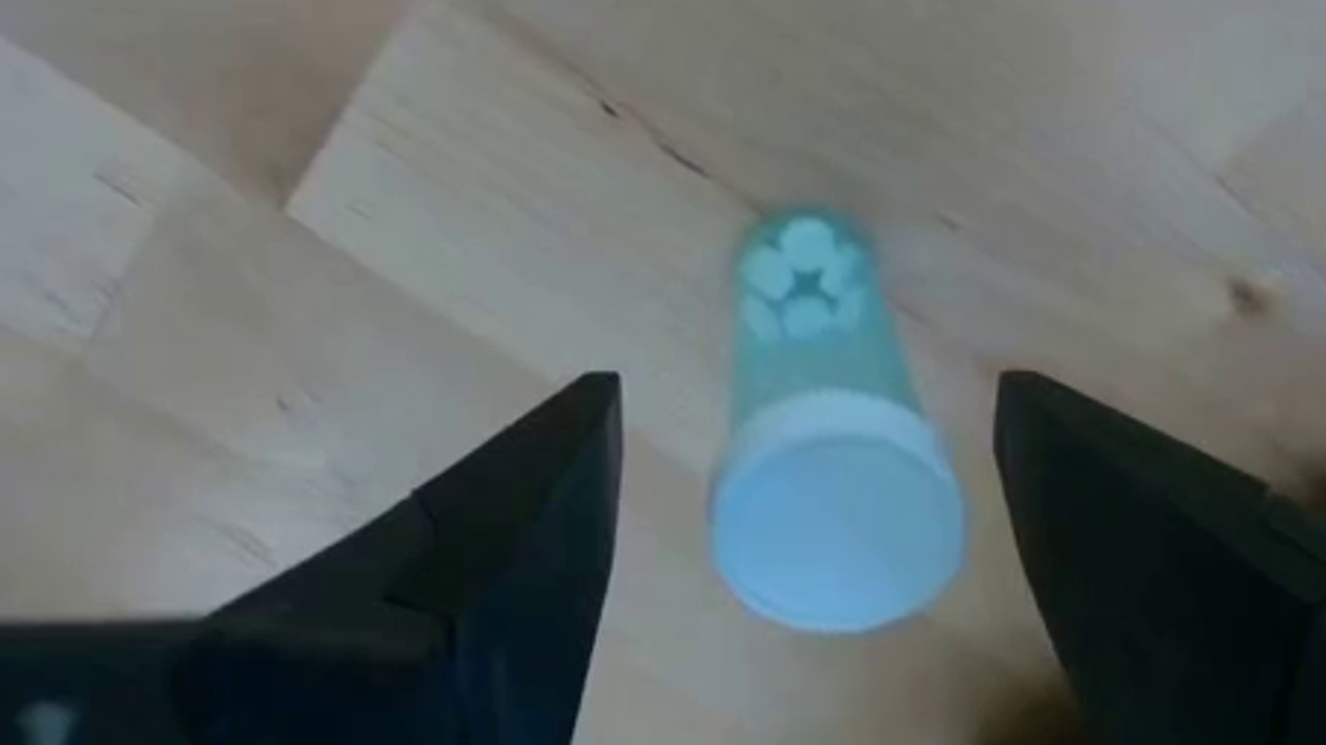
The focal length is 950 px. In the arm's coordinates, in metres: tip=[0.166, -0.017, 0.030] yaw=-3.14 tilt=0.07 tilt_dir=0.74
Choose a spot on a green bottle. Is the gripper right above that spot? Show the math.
Green bottle: pixel (813, 430)
Spot straight below the gripper: (831, 409)
Gap right in the picture: about -0.002 m
Gap up in the picture: about 0.006 m (as if seen from straight overhead; perspective puts the point's pixel below the landing spot)
Picture right, in the arm's axes = (cos(yaw), sin(yaw)) = (cos(-3.14), sin(-3.14)) = (-1.000, -0.002)
Picture up, in the arm's axes = (-sin(yaw), cos(yaw)) = (0.002, -1.000)
Move = gap right * picture right + gap up * picture up = -0.002 * (-1.000, -0.002) + 0.006 * (0.002, -1.000) = (0.002, -0.006) m
Target = tip + move = (0.166, -0.017) + (0.002, -0.006) = (0.168, -0.023) m
Length of the move = sqrt(0.002^2 + (-0.006)^2) = 0.006 m
Lined up (within 0.02 m)? 0.006 < 0.02, so yes
